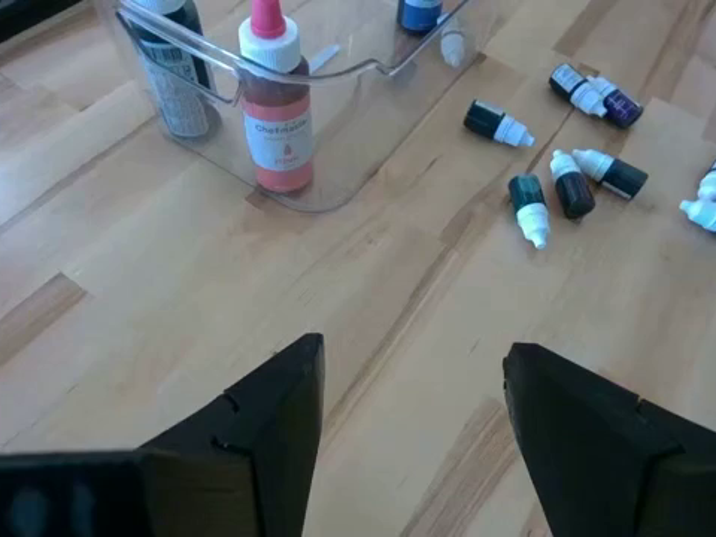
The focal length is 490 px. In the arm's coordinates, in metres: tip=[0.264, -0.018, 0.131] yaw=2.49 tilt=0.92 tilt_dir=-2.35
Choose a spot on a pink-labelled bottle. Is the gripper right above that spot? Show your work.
Pink-labelled bottle: pixel (276, 103)
Going straight down, the gripper lands at: (352, 467)
Error right in the picture: about -0.048 m
Error up in the picture: about 0.149 m
Picture right, in the arm's axes = (cos(yaw), sin(yaw)) = (cos(2.49), sin(2.49)) = (-0.795, 0.606)
Picture up, in the arm's axes = (-sin(yaw), cos(yaw)) = (-0.606, -0.795)
Move = error right * picture right + error up * picture up = -0.048 * (-0.795, 0.606) + 0.149 * (-0.606, -0.795) = (-0.052, -0.148) m
Goal = tip + move = (0.264, -0.018) + (-0.052, -0.148) = (0.212, -0.166) m
Distance to move = sqrt((-0.052)^2 + (-0.148)^2) = 0.157 m
Lined up (within 0.02 m)? 0.157 >= 0.02, so no
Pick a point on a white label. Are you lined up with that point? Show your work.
White label: pixel (279, 139)
Going straight down, the gripper lands at: (352, 467)
Error right in the picture: about -0.047 m
Error up in the picture: about 0.151 m
Picture right, in the arm's axes = (cos(yaw), sin(yaw)) = (cos(2.49), sin(2.49)) = (-0.795, 0.606)
Picture up, in the arm's axes = (-sin(yaw), cos(yaw)) = (-0.606, -0.795)
Move = error right * picture right + error up * picture up = -0.047 * (-0.795, 0.606) + 0.151 * (-0.606, -0.795) = (-0.054, -0.149) m
Goal = tip + move = (0.264, -0.018) + (-0.054, -0.149) = (0.210, -0.167) m
Distance to move = sqrt((-0.054)^2 + (-0.149)^2) = 0.158 m
Lined up (within 0.02 m)? 0.158 >= 0.02, so no
